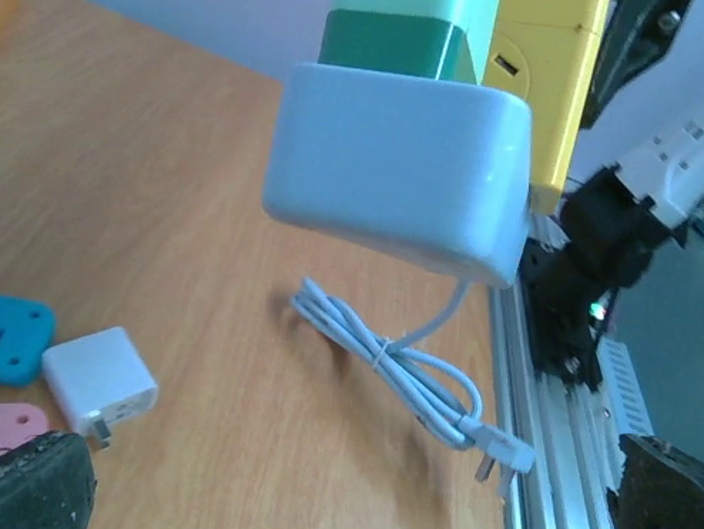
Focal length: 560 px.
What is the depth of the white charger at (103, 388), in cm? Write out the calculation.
Physical size ≈ 5.6 cm
Edges: (79, 338), (120, 421)
Size in the image = sqrt((120 - 79)^2 + (421 - 338)^2) = 93 px
Depth = focal length * physical size / size in the image = 560 * 5.6 / 93 = 33.7 cm
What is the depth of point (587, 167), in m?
0.82
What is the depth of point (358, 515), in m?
0.35
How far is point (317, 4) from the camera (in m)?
0.71
